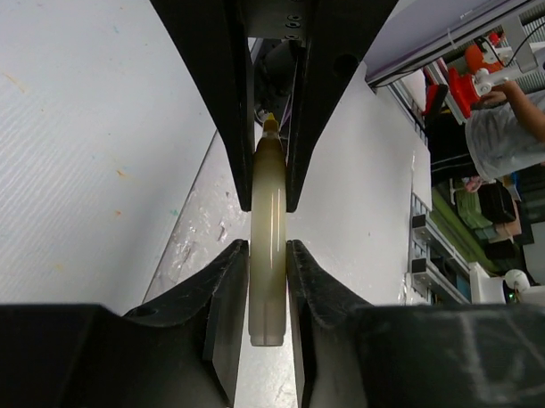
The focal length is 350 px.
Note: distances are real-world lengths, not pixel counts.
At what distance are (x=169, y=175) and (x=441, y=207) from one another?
386.4cm

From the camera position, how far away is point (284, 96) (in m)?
0.51

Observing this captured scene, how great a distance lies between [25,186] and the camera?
0.27 metres

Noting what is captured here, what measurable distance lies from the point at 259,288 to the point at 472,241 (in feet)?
15.94

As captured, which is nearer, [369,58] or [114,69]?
[114,69]

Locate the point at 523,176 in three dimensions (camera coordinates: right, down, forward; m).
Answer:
(3.459, -0.376, 4.697)

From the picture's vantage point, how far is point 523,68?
0.75m

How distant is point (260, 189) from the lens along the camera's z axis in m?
0.14

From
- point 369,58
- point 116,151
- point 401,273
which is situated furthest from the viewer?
point 369,58

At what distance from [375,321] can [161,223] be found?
32.9 centimetres

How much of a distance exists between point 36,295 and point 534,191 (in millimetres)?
5725

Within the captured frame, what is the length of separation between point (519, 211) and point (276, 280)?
570.1 cm

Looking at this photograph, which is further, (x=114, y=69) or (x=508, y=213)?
(x=508, y=213)

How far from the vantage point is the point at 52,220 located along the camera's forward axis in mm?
272

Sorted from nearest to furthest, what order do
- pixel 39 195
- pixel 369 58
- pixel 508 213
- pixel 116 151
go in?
pixel 39 195 → pixel 116 151 → pixel 369 58 → pixel 508 213

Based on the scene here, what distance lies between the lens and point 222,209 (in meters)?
0.40

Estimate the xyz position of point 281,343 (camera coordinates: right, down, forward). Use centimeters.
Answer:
(0.3, 5.2, 12.9)

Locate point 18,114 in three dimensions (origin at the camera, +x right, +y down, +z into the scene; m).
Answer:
(-0.198, -0.070, 0.273)

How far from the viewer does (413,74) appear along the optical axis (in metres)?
1.05

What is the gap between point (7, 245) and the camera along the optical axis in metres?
0.25

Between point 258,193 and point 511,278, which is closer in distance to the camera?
point 258,193

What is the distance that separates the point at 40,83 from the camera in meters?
0.29

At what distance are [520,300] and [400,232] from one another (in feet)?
1.44
